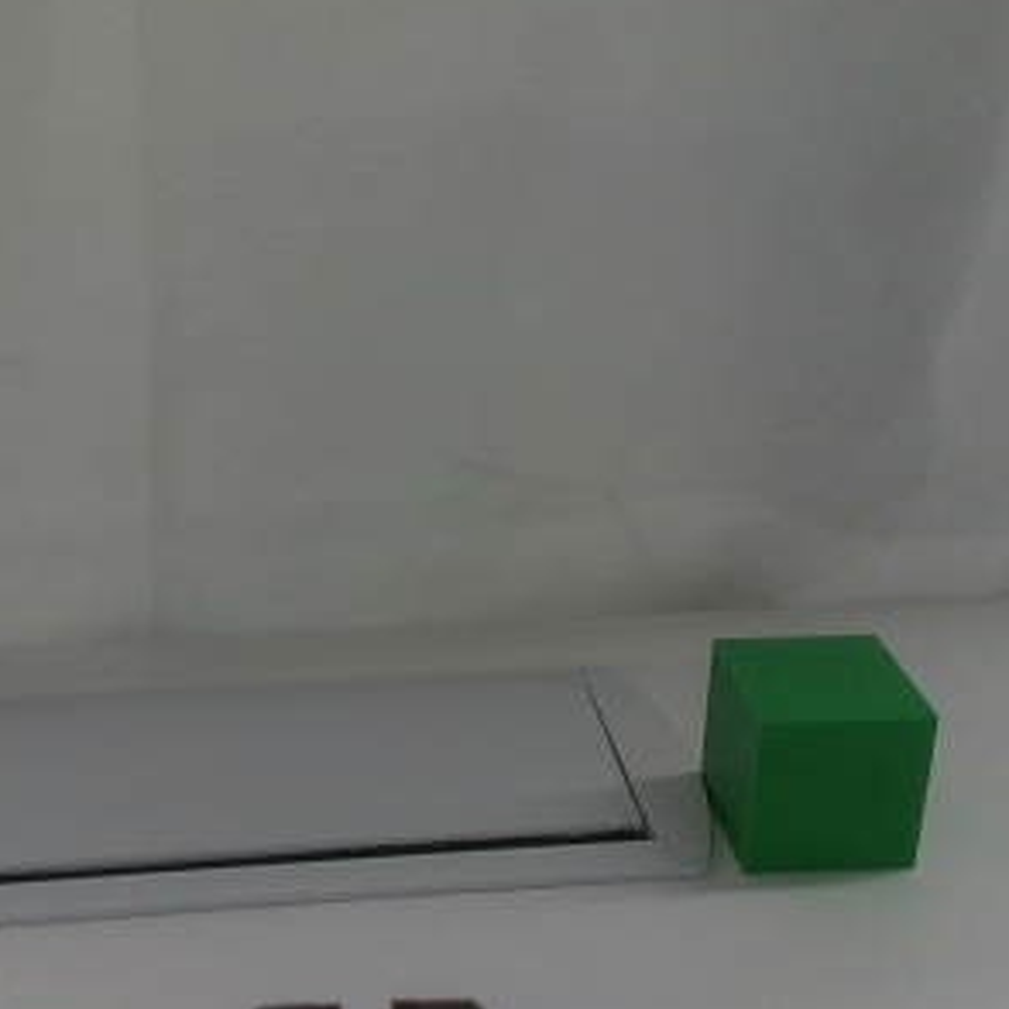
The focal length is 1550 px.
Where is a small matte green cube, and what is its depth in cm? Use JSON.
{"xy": [821, 725], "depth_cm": 41.7}
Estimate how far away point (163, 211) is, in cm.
50.8
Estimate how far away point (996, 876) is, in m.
0.433
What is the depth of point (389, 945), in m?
0.404
